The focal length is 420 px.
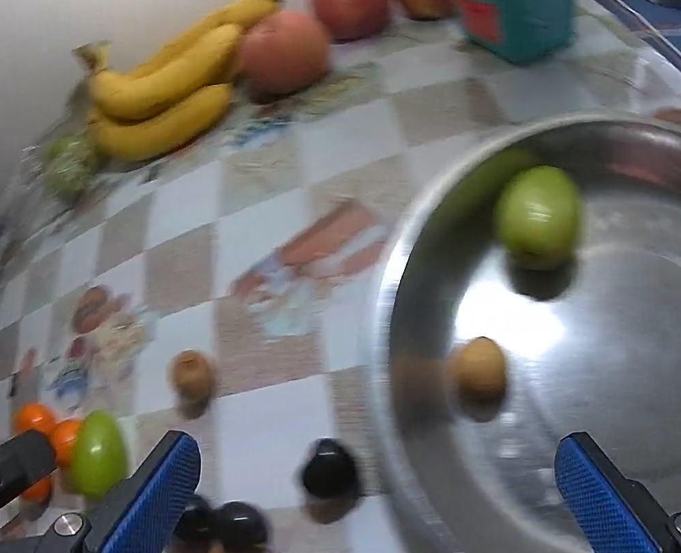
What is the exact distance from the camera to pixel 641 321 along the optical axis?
0.499ft

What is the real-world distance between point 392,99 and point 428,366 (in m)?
0.19

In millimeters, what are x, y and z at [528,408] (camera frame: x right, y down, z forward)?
(78, 54, 156)

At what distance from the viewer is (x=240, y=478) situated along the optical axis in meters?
0.19

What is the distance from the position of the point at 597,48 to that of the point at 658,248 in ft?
0.59

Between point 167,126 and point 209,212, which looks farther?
point 167,126

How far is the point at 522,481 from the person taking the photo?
142 mm

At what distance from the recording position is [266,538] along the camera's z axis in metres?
0.16

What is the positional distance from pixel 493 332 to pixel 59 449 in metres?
0.26

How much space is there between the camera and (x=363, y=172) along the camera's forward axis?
0.25 m

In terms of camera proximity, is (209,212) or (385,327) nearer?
(385,327)

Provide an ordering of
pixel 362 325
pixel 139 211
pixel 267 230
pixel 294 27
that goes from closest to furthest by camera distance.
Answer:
pixel 362 325 < pixel 267 230 < pixel 294 27 < pixel 139 211

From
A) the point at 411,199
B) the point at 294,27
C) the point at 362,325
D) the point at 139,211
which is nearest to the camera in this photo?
the point at 362,325

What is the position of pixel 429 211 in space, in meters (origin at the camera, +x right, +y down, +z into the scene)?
(0.038, -0.029, 0.180)

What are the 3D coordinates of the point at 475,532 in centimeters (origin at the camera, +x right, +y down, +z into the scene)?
(4.7, 9.0, 12.2)

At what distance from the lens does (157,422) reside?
220 millimetres

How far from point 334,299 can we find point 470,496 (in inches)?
4.58

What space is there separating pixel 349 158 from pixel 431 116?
0.195 feet

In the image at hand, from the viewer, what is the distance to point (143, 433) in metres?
0.22

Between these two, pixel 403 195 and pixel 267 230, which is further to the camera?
pixel 267 230

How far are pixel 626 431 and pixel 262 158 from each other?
27.4 cm

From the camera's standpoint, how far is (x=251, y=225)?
0.26 m

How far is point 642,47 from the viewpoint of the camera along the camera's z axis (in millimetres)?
225
